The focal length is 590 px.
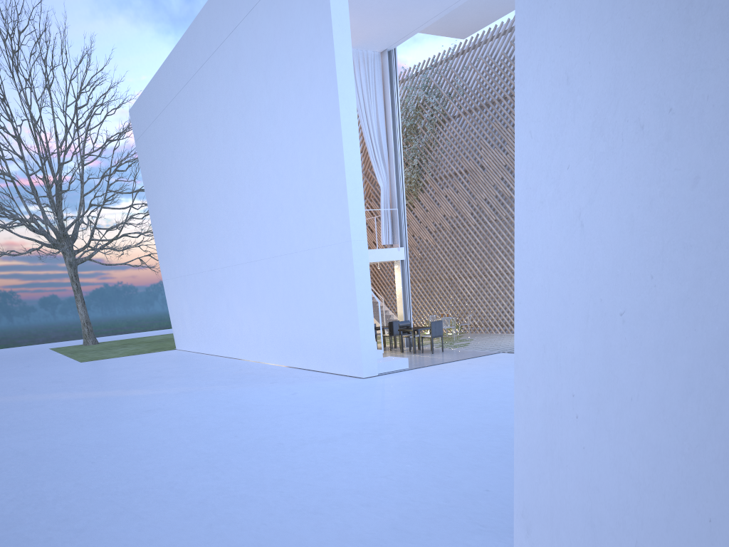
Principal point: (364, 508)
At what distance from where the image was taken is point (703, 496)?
4.76ft

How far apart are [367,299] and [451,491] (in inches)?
157

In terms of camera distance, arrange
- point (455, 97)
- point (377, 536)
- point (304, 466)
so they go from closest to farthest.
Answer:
point (377, 536) → point (304, 466) → point (455, 97)

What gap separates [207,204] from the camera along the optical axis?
8931 millimetres

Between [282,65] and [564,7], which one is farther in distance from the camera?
[282,65]

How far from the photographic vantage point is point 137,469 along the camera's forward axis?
3.78 metres

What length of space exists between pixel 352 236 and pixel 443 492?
13.5ft

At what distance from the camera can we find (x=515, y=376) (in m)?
1.87

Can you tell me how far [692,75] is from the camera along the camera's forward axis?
1230 millimetres

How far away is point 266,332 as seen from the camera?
27.3ft

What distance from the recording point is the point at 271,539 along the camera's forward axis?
8.24 ft

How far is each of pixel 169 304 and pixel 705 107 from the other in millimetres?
12332

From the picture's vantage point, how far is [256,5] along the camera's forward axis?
6.28 metres

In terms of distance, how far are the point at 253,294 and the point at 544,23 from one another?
7432 mm

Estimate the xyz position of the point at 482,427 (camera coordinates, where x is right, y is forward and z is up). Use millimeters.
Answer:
(799, 3973, 552)

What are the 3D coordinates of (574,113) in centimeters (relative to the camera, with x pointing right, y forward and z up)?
(53, 147, 99)

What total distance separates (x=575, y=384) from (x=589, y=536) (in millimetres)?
460

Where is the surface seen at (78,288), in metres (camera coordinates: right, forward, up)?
(-8.03, 16.45, 6.20)

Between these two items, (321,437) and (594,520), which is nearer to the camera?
(594,520)

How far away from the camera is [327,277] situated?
6.53 meters

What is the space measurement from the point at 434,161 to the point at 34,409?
24.1 ft

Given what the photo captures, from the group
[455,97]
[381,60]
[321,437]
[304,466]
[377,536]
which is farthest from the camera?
[455,97]

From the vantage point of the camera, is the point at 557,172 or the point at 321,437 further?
the point at 321,437
